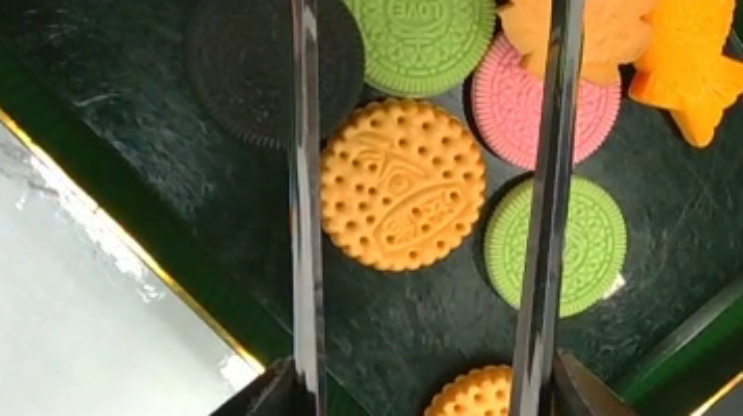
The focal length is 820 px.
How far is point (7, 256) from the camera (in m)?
0.223
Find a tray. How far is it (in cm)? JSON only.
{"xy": [55, 5], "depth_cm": 20.6}
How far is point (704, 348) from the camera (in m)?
0.274
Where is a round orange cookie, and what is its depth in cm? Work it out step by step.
Position in the image: (402, 167)
Edges: (403, 100), (403, 269)
Apparent size = 269 - 100 = 169 px
True size ≈ 4.7 cm
Distance from the camera = focal length × true size / apparent size = 820 × 4.7 / 169 = 22.8 cm
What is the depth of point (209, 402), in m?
0.247
